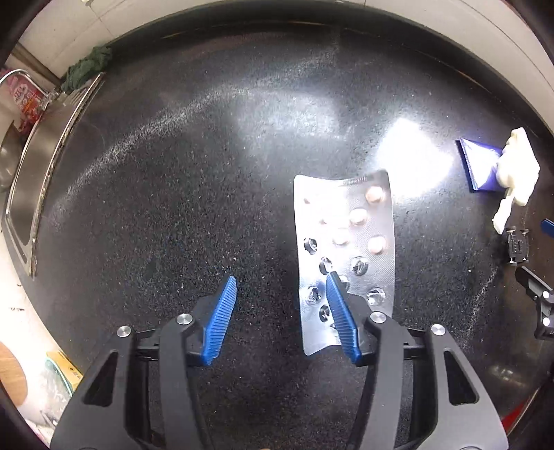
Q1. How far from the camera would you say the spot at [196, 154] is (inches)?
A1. 6.3 inches

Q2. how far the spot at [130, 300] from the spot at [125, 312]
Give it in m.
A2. 0.014 meters

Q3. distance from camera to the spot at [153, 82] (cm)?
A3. 18.9 centimeters

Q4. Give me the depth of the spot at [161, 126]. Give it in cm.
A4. 17.0 centimeters

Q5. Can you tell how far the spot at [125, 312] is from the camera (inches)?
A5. 5.5 inches

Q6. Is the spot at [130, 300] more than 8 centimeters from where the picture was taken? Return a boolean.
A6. true

